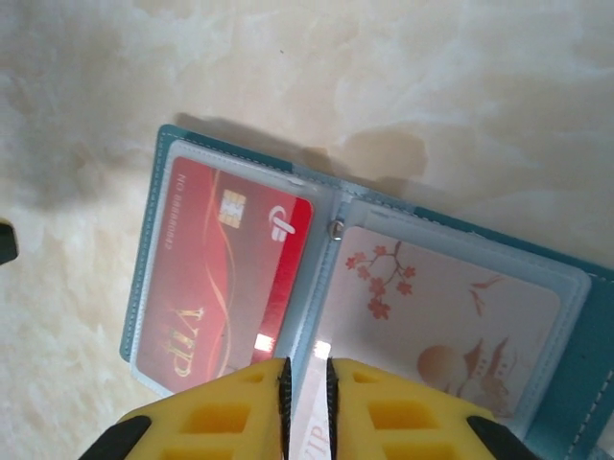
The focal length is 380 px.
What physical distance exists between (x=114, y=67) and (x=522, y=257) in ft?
0.58

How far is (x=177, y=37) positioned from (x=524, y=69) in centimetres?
12.4

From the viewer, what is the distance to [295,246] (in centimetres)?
11.3

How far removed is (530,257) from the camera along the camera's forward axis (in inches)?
3.50

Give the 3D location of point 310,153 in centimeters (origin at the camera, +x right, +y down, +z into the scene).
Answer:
(0.1, -2.6, 12.3)

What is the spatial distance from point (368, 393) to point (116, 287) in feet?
0.49

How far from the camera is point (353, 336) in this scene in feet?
0.35

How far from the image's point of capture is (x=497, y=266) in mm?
91

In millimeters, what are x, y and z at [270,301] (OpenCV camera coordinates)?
(-12, 21, 119)

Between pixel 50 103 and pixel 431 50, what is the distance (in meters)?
0.19

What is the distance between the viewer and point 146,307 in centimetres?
14.1

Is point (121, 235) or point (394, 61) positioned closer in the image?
point (394, 61)

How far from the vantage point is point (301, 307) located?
4.53 inches

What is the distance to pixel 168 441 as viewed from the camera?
0.06 meters

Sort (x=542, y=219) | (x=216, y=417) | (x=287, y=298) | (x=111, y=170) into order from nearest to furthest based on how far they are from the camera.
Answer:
(x=216, y=417) < (x=542, y=219) < (x=287, y=298) < (x=111, y=170)

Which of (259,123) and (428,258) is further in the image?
(259,123)

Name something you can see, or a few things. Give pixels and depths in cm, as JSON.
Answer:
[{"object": "pale blossom-print insert", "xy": [452, 325], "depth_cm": 9.6}, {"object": "thin pale strip", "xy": [307, 376], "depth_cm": 11.7}]

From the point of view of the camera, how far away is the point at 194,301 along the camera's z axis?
0.13 metres
